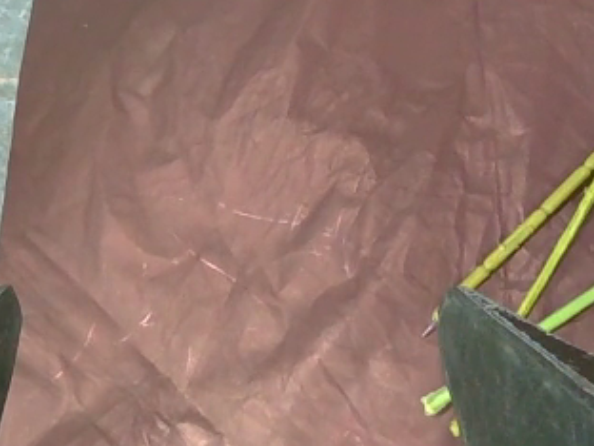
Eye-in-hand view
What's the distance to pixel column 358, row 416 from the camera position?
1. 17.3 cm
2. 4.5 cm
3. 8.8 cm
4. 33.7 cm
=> 4. 33.7 cm
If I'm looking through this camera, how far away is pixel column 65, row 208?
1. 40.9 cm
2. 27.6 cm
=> 1. 40.9 cm
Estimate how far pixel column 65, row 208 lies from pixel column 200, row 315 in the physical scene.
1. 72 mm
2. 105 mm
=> 2. 105 mm
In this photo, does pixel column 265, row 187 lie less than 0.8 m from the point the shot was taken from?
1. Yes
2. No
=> 1. Yes
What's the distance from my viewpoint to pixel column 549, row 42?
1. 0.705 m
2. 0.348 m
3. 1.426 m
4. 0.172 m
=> 2. 0.348 m
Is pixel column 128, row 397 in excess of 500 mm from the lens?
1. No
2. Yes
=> 1. No
